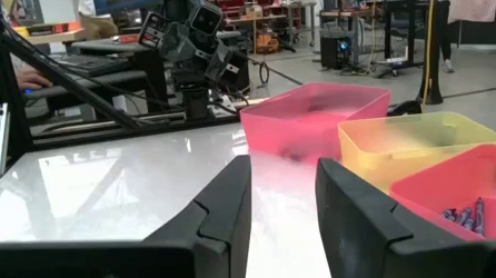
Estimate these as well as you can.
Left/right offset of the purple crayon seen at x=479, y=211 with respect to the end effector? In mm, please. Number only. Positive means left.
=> -247
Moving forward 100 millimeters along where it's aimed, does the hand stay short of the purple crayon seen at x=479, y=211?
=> yes
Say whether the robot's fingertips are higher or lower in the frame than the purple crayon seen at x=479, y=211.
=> higher
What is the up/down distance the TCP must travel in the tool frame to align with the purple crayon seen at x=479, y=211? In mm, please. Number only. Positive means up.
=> -190
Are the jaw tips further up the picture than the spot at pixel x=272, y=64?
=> no
